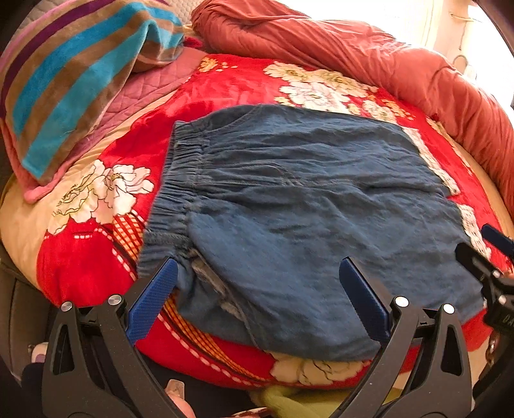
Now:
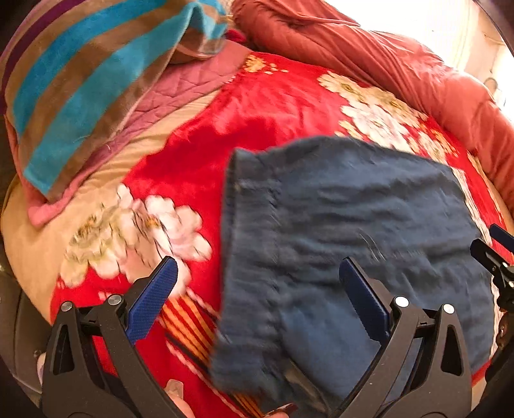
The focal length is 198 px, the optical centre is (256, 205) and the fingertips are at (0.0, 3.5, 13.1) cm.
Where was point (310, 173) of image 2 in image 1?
[233, 131]
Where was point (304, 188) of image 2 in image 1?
[227, 140]
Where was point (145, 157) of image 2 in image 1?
[115, 141]
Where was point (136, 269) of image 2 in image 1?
[103, 212]
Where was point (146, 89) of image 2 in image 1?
[115, 92]
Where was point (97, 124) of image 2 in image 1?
[79, 121]
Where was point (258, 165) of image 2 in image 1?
[190, 129]
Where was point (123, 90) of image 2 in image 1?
[98, 94]
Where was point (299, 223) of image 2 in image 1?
[218, 161]
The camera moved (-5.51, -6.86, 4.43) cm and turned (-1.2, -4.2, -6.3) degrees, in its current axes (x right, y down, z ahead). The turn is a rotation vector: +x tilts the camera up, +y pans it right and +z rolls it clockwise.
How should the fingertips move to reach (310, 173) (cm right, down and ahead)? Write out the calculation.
In image 1: (233, 131)
Lens distortion: small
With the camera's turn undone = (233, 131) rotated by (1.2, 4.2, 6.3) degrees = (256, 125)
Shift in x = 256 - 310 = -54 px
Pixels from centre = 256 - 256 = 0 px
Depth = (focal length * move right - pixels from centre * move ahead) / shift = (198 * (-5.51) - 0 * 4.43) / (-54) = (-1090.98 - 0) / (-54) = -1090.98 / (-54) = 20.2 cm
Right of the camera ~ 5.7 cm
Down from the camera ~ -3.4 cm
Offset = (right, down, depth) - fingertips = (5.7, -3.4, 20.2) - (0.0, 3.5, 13.1) = (5.7, -6.9, 7.1) cm
Would the fingertips close on that exact spot? no
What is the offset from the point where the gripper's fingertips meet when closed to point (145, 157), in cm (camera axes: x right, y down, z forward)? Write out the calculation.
In image 1: (115, 141)
Lens distortion: too large to triangulate
Estimated depth ~ 20.4 cm
Right of the camera ~ -13.2 cm
Down from the camera ~ -5.7 cm
Offset = (right, down, depth) - fingertips = (-13.2, -5.7, 20.4) - (0.0, 3.5, 13.1) = (-13.2, -9.2, 7.3) cm
Would the fingertips close on that exact spot? no
